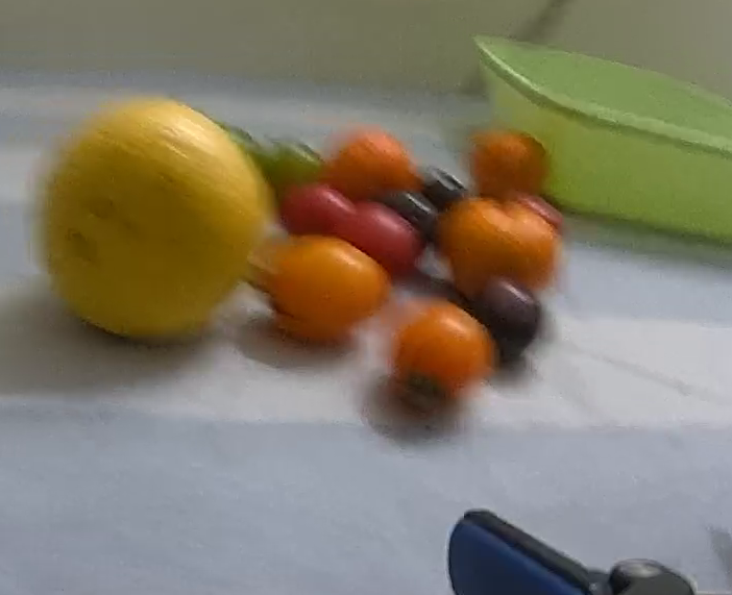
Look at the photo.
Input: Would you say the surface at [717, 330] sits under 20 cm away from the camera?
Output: No.
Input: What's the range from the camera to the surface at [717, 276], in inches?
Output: 13.7
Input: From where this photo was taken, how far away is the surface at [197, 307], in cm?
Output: 20.7
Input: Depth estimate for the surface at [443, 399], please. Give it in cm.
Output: 22.9
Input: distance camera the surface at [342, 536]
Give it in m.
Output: 0.178
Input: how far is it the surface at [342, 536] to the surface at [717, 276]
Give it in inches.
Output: 10.0
